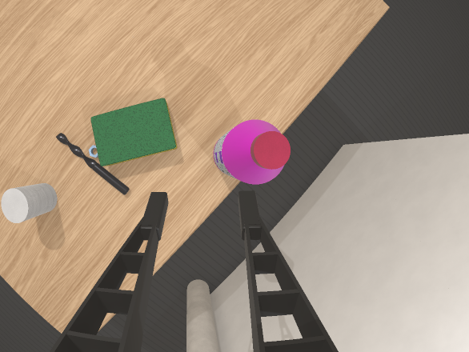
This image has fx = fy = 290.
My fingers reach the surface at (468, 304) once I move 37.1 cm right, 22.7 cm down and 1.3 cm forward.
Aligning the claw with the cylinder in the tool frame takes 22.8 cm left and 10.0 cm down.
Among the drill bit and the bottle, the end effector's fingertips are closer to the bottle.
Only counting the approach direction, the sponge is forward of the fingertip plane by 21.2 cm.
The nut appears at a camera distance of 39.4 cm.
